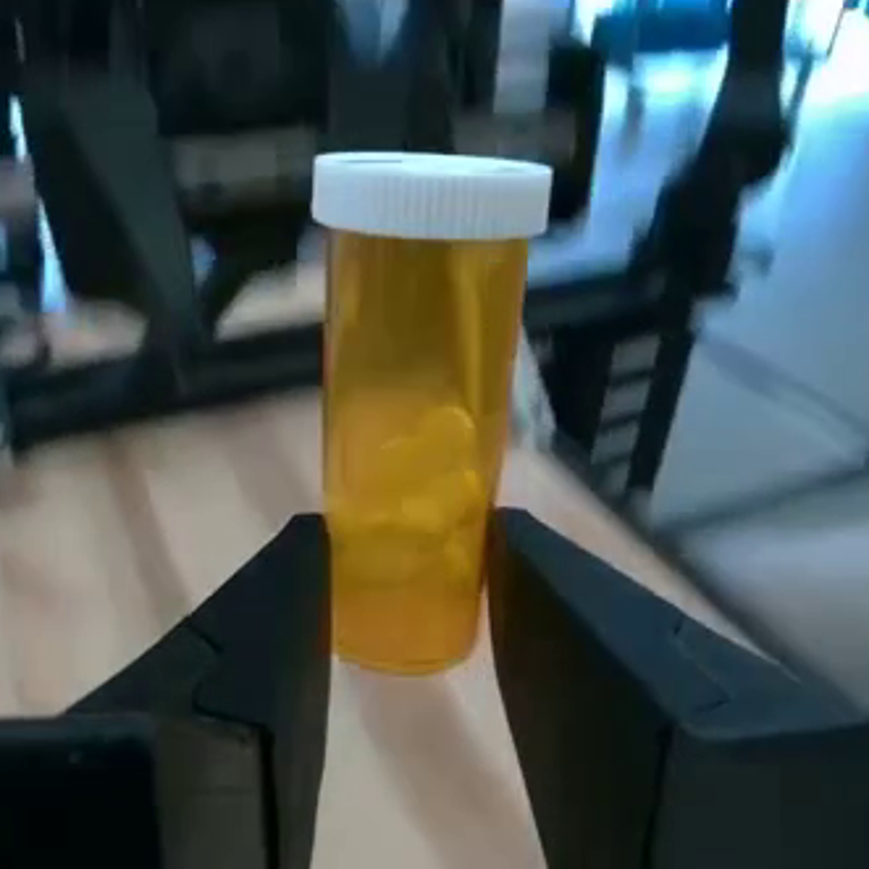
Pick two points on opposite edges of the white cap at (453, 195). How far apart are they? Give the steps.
Real span ≈ 2.5 cm
Opposite edges: (313, 195), (547, 195)
Span in the image = 547 - 313 = 234 px
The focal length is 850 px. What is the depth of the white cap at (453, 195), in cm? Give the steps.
Depth = focal length * real span / span in the image = 850 * 2.5 / 234 = 9.1 cm
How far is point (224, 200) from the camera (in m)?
0.225
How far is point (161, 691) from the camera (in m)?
0.062
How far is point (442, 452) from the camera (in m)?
0.098
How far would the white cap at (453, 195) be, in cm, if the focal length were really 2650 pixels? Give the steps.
Depth = focal length * real span / span in the image = 2650 * 2.5 / 234 = 28.3 cm
